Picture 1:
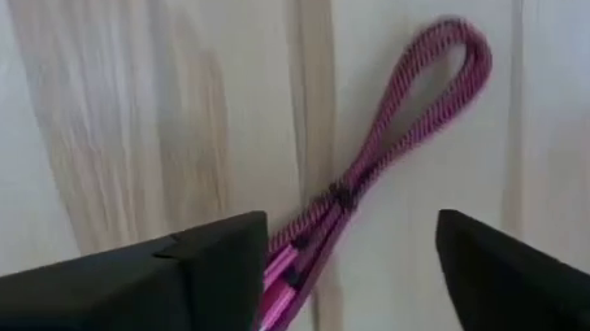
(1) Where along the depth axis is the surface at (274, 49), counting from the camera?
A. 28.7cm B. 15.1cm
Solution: B
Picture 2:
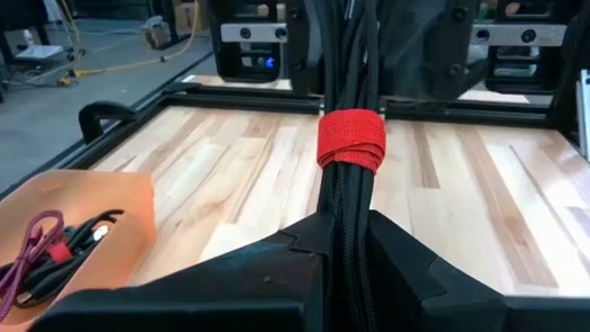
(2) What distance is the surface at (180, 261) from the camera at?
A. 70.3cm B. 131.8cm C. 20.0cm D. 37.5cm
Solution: D
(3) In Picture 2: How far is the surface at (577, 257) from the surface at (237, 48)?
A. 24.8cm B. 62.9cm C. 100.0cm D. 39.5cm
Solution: D
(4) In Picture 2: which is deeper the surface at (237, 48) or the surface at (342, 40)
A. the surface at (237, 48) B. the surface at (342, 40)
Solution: A
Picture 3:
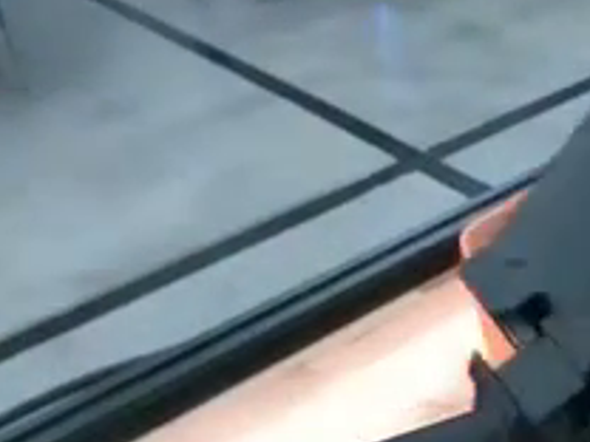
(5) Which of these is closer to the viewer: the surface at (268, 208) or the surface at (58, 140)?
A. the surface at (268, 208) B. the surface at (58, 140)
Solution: A
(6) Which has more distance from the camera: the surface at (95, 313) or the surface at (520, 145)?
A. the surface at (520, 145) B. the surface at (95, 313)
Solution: A
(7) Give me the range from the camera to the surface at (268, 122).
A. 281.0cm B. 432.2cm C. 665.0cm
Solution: A
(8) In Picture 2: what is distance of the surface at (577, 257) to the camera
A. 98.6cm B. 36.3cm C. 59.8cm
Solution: B
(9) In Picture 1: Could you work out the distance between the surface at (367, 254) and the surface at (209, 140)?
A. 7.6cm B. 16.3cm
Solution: A
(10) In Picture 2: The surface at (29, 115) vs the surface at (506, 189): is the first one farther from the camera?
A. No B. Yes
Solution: B
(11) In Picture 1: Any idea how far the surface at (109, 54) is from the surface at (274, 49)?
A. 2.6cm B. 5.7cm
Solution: B
